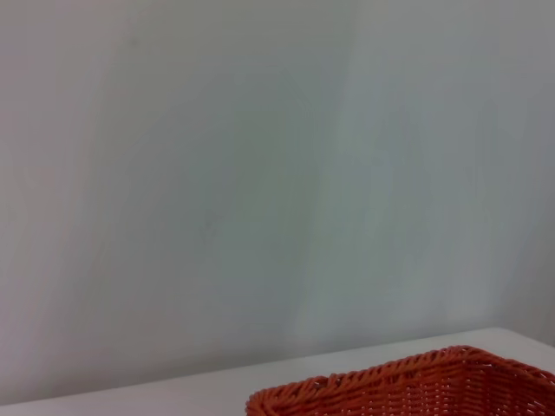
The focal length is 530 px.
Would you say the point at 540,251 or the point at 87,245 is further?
the point at 540,251

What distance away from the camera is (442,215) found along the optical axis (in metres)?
0.70

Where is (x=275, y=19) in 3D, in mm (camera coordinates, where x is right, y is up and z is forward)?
(3, 169, 470)

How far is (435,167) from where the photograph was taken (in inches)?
25.90

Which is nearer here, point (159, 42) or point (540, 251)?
point (159, 42)

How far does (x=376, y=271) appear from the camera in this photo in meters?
0.65

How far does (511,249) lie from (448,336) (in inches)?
6.68

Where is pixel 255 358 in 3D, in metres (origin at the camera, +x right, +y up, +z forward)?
(-0.018, -0.163, 0.581)

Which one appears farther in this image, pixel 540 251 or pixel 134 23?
pixel 540 251

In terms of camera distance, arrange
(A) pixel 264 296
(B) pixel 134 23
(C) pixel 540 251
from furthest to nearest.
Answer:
(C) pixel 540 251 > (A) pixel 264 296 > (B) pixel 134 23

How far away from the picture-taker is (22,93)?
0.38 metres

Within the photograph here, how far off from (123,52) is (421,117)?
356 millimetres

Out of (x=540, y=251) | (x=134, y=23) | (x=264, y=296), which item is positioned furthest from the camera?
(x=540, y=251)

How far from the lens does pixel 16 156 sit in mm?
386

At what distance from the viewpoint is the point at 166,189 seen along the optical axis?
1.507ft

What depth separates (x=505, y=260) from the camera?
2.681ft

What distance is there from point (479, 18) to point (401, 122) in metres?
0.16

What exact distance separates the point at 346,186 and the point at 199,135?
0.19 meters

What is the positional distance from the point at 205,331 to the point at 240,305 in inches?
1.72

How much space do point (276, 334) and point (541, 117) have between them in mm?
494

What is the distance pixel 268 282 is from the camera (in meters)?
0.56

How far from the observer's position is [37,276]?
0.42m

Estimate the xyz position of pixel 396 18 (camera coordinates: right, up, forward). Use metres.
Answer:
(0.129, 0.198, 0.550)
